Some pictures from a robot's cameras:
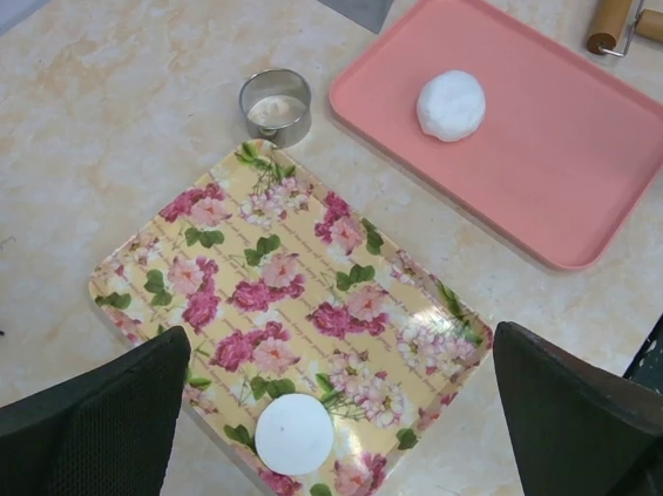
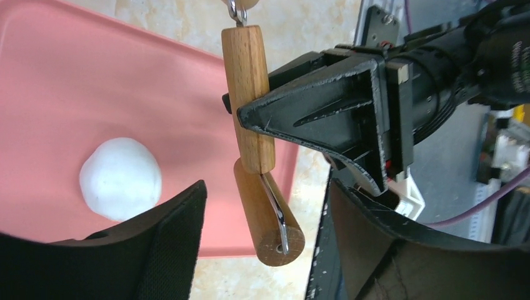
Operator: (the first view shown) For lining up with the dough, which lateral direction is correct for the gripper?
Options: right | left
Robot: right
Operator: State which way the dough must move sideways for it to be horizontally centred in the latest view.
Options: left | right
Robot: right
